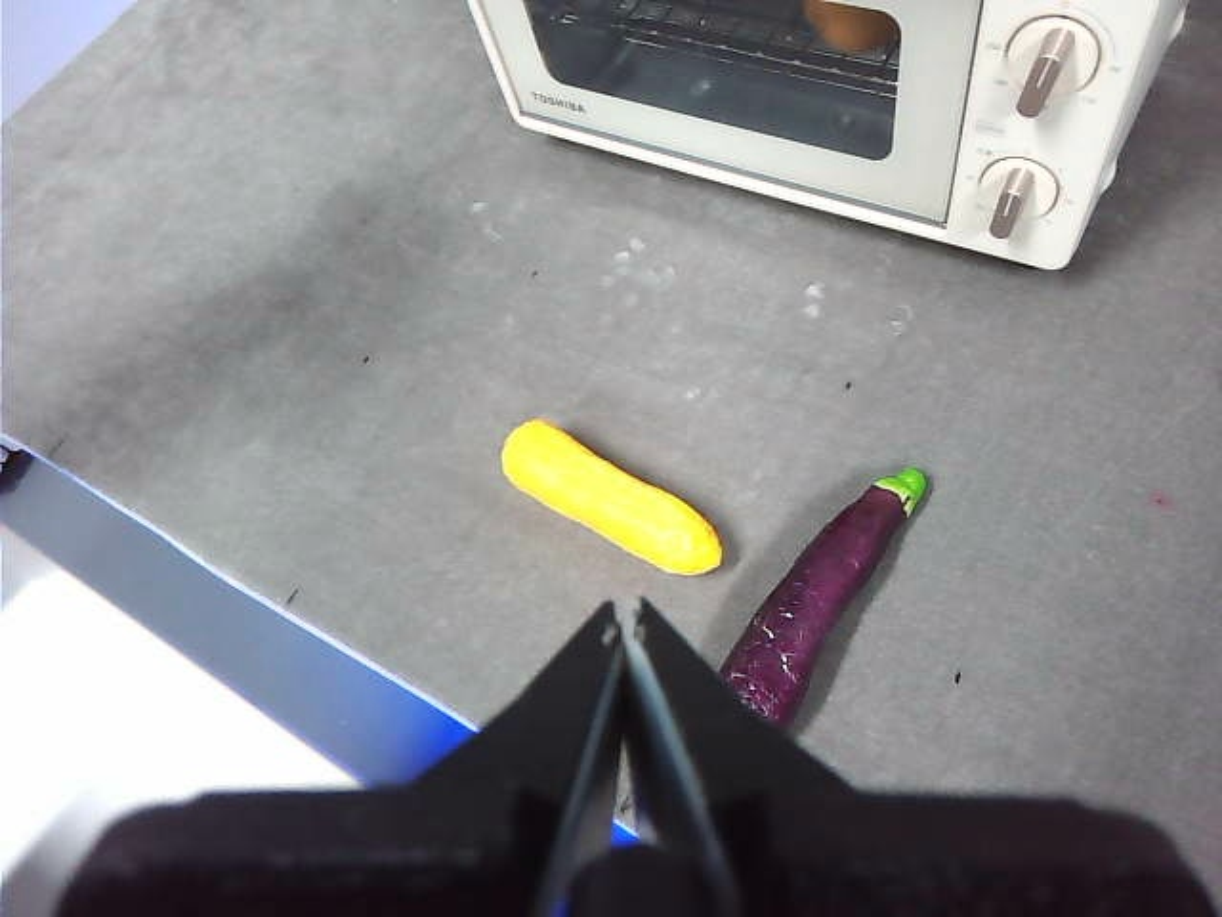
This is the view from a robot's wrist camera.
Taking its longest dimension, the yellow corn cob at (608, 497) measures about 13.0 cm.
The dark purple eggplant-like vegetable at (825, 598) has a depth from the camera of 38.7 cm.
Edge to edge, the yellow corn cob at (608, 497) spans 3.4 cm.
